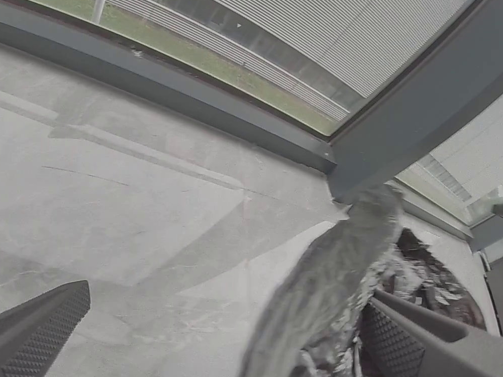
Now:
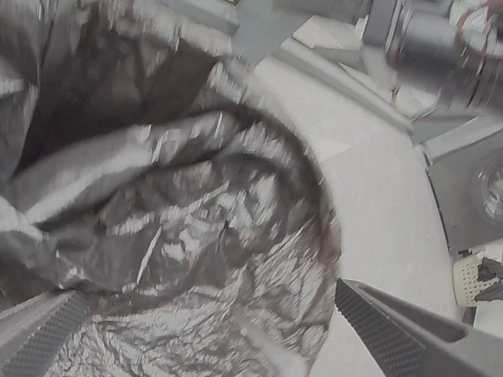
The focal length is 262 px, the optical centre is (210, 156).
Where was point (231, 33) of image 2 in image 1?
[327, 171]
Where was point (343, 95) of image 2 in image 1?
[413, 214]
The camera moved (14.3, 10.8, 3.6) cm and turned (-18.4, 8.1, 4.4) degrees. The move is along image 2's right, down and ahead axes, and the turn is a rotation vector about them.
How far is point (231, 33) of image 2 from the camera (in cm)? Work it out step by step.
Same point in image 1: (327, 171)
Lens distortion: too large to triangulate
Estimated depth: about 58.9 cm
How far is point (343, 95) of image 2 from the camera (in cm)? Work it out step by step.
Same point in image 1: (413, 214)
Lens distortion: too large to triangulate
Estimated depth: about 92.4 cm
